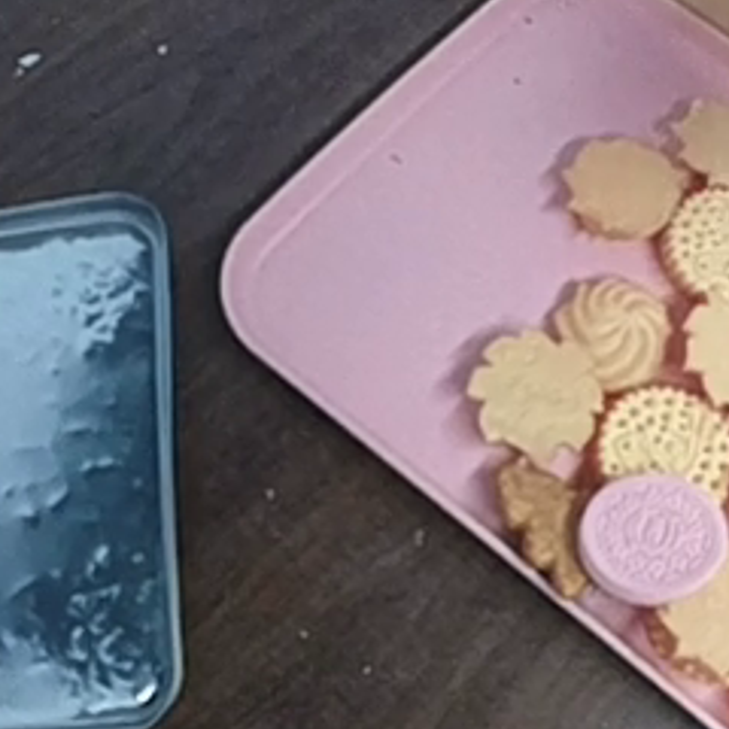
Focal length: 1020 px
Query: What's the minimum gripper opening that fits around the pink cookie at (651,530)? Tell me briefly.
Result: 4.5 centimetres or so.
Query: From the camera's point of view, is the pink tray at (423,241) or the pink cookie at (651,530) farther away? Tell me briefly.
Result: The pink tray is farther.
